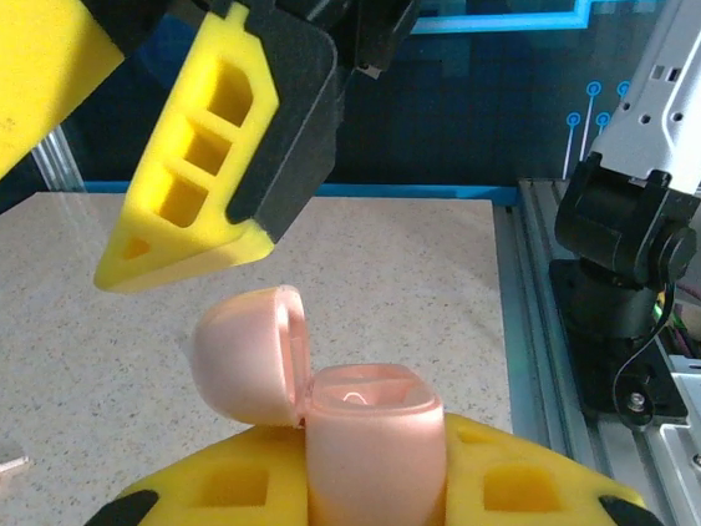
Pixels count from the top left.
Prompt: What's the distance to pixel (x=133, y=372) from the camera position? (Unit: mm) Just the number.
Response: 425

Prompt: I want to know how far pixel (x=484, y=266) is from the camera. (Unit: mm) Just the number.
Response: 509

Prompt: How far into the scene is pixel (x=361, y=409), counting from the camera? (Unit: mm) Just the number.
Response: 63

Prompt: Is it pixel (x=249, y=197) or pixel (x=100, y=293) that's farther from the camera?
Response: pixel (x=100, y=293)

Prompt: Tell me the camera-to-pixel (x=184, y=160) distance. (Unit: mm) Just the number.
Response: 97

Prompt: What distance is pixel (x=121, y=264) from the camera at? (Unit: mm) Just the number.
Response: 102

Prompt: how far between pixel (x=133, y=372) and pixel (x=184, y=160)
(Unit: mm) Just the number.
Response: 380

